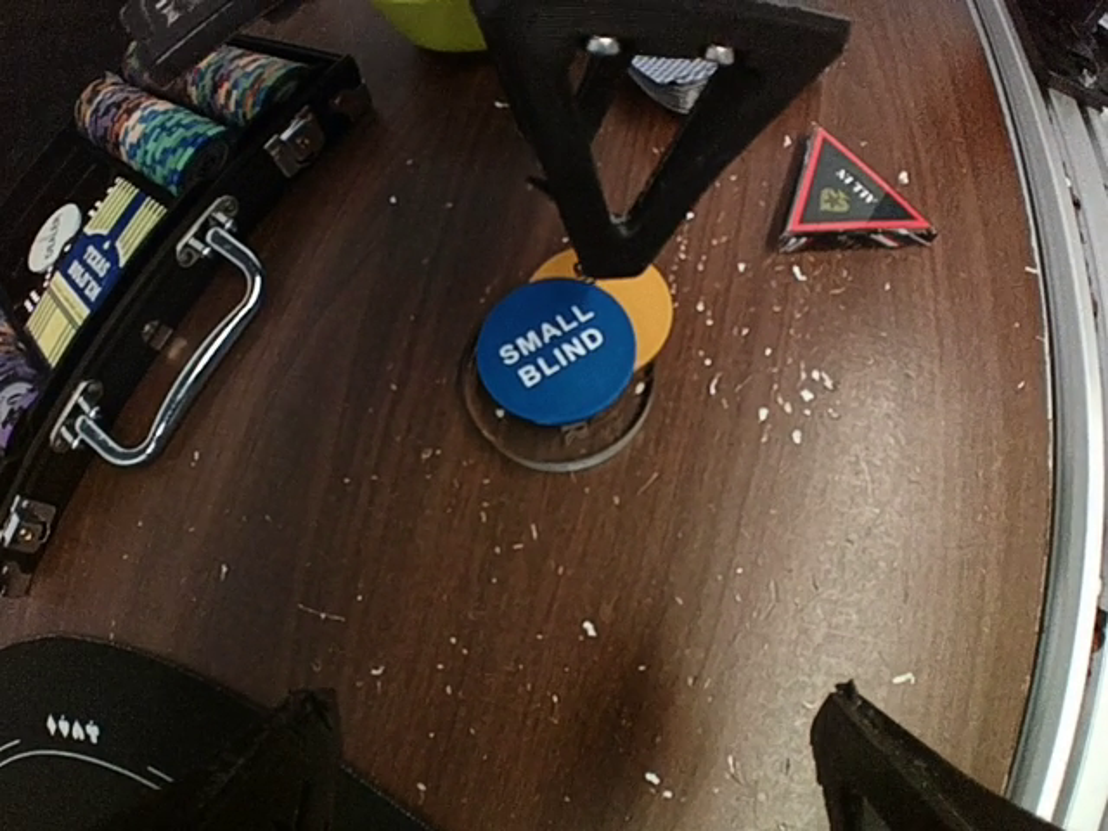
Input: gripper aperture needed for the blue disc at pixel (556, 341), in metres?
Output: about 0.048 meters
Input: In three-dimensional space, how far apart are the blue disc at pixel (556, 341) and the orange disc at pixel (644, 298), in metres?
Output: about 0.032 meters
Input: Now determine: the blue disc at pixel (556, 341) or the yellow-green bowl at pixel (437, 25), which is farther from the camera?
Output: the yellow-green bowl
Input: I want to know how far the orange disc at pixel (644, 298) is from the camera. In metres, please.
Output: about 0.181 meters
